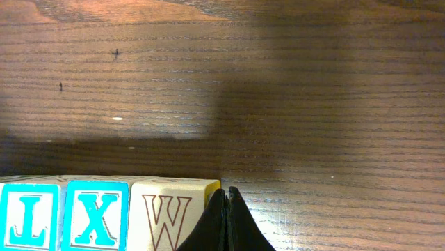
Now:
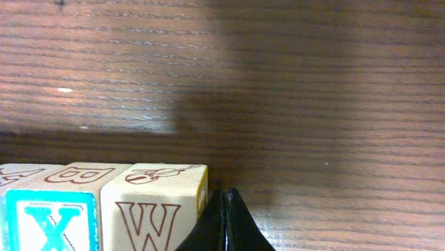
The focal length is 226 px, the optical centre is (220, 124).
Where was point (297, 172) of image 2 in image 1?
[307, 184]
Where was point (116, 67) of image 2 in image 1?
[156, 100]
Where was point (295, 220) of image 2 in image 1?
[307, 227]
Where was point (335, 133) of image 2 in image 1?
[339, 150]
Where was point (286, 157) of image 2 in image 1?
[296, 171]
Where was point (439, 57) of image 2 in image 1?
[429, 83]
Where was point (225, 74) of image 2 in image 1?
[243, 103]
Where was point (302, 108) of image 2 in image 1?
[309, 129]
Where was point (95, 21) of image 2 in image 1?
[141, 65]
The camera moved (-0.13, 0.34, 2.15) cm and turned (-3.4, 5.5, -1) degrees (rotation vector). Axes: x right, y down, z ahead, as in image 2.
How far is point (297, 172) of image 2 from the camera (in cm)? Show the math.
Match in image 1: (307, 184)
Lens distortion: small
Without the rotation = (307, 184) rotated by (3.4, -5.5, 1) degrees = (281, 169)
Parallax in x = 281 − 297 = -16 px
Pixels from centre = 281 − 220 = 61 px
Depth = (focal length × move right − pixels from centre × move ahead) / parallax = (226 × (-0.13) − 61 × 2.15) / (-16) = (-29.38 − 131.15) / (-16) = -160.53 / (-16) = 10.0 cm
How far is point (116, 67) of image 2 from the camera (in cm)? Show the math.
Match in image 1: (156, 100)
Lens distortion: small
Without the rotation = (156, 100) rotated by (3.4, -5.5, 1) degrees = (132, 84)
Parallax in y = 84 − 67 = 17 px
Pixels from centre = 84 − 124 = -40 px
Depth = (focal length × move down − pixels from centre × move ahead) / parallax = (226 × 0.34 − (-40) × 2.15) / 17 = (76.84 − (-86)) / 17 = 162.84 / 17 = 9.6 cm
